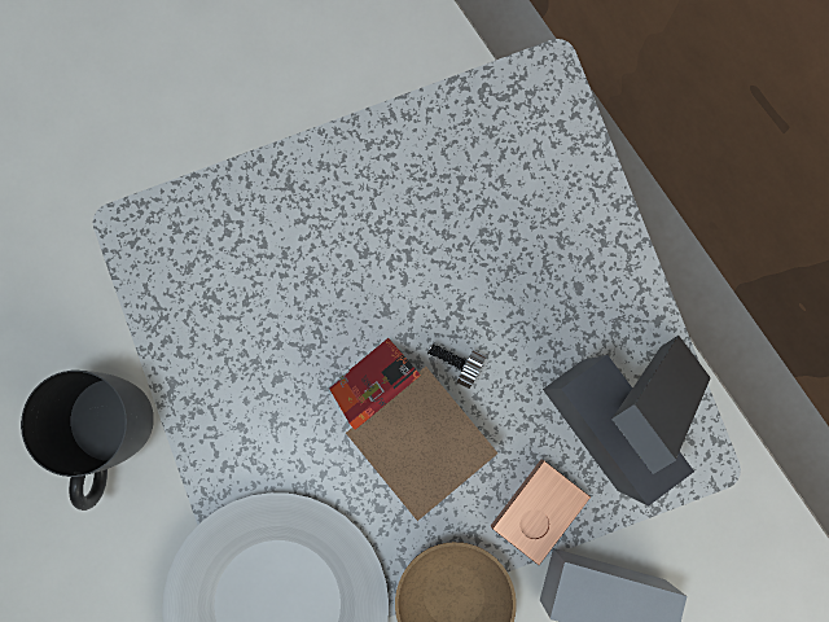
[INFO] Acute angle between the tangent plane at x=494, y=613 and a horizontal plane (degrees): 44 deg
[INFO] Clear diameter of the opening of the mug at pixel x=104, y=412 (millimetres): 72 millimeters
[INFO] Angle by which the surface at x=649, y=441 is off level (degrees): 27 deg
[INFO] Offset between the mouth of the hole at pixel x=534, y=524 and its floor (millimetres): 6 millimeters
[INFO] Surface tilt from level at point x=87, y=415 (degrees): 0 deg
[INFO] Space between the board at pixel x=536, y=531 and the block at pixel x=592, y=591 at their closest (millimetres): 4 millimeters
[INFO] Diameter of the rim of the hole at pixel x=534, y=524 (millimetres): 22 millimeters
